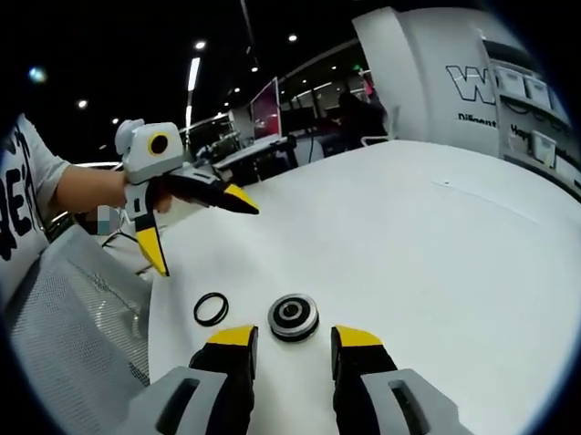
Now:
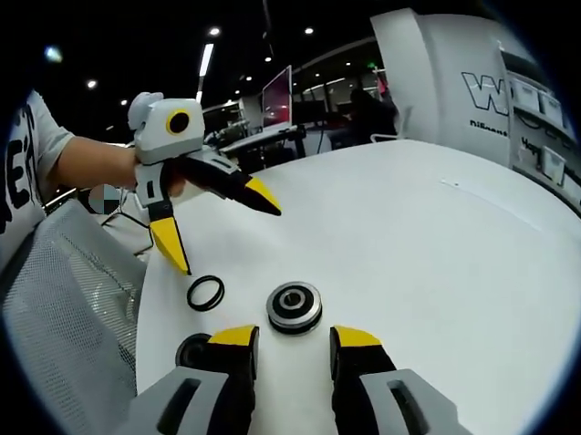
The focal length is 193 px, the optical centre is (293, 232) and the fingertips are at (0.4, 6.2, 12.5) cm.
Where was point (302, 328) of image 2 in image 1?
[301, 335]
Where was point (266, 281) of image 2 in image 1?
[265, 294]
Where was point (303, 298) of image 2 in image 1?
[300, 309]
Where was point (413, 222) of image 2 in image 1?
[405, 225]
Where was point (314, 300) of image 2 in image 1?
[310, 310]
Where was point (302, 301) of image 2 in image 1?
[299, 311]
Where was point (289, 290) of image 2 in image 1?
[287, 302]
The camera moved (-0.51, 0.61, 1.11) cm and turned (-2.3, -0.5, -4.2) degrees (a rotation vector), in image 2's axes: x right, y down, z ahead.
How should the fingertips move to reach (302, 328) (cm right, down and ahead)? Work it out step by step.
Same point in image 1: (301, 335)
Lens distortion: small
Corrected for the turn = (301, 335) rotated by (2.3, 0.5, 4.2) degrees = (295, 326)
Shift in x = 295 - 302 = -7 px, too small to triangulate
Estimated depth ~ 12.7 cm
Right of the camera ~ 0.7 cm
Down from the camera ~ 6.9 cm
Offset = (right, down, depth) - fingertips = (0.7, 6.9, 12.7) - (0.4, 6.2, 12.5) = (0.3, 0.7, 0.2) cm
Is that point where the fingertips would close? yes
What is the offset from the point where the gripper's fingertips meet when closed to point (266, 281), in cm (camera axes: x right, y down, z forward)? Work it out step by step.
Same point in image 1: (265, 294)
Lens distortion: small
Corrected for the turn = (265, 294) rotated by (2.3, 0.5, 4.2) degrees = (263, 283)
Shift in x = 263 - 266 = -3 px, too small to triangulate
Estimated depth ~ 18.5 cm
Right of the camera = (x - centre x) * depth / focal length = (266 - 293) * 18.5 / 193 = -2.6 cm
Down from the camera = (y - centre y) * depth / focal length = (281 - 232) * 18.5 / 193 = 4.7 cm
Offset = (right, down, depth) - fingertips = (-2.6, 4.7, 18.5) - (0.4, 6.2, 12.5) = (-3.0, -1.5, 6.0) cm
Is that point where the fingertips would close? no
